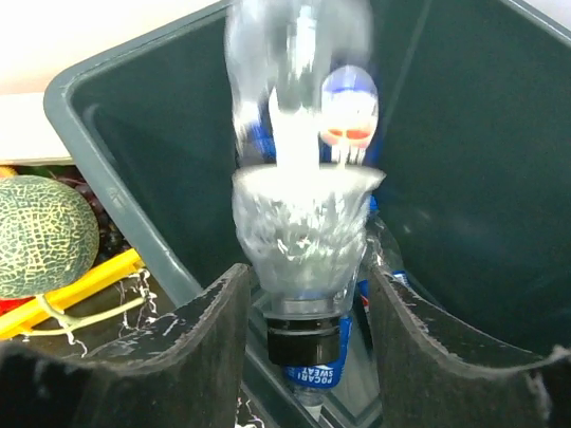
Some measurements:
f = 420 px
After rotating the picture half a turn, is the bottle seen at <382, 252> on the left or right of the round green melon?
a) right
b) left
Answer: b
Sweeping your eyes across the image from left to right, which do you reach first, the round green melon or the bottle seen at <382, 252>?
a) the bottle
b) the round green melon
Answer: b
